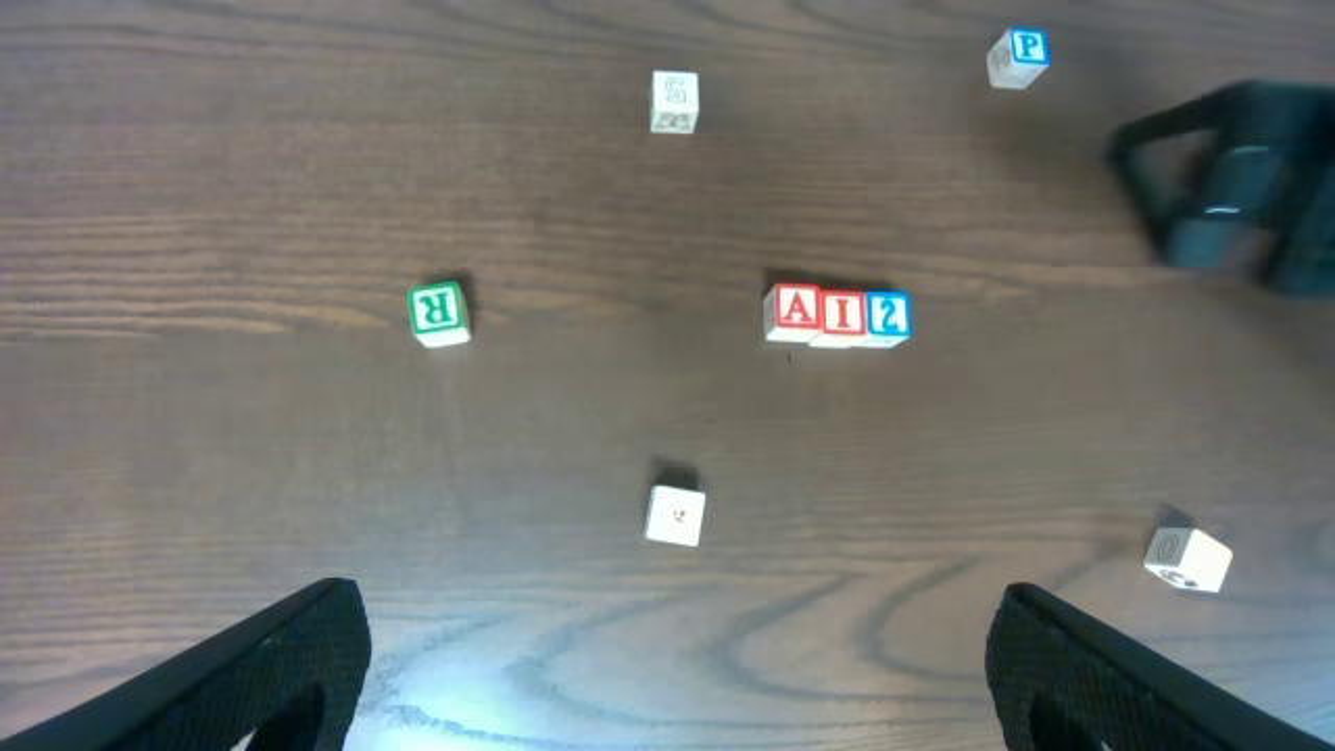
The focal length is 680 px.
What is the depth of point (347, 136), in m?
0.450
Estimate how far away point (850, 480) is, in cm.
44.5
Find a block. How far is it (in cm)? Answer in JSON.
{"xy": [1190, 560], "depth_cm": 43.0}
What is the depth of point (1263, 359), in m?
0.503
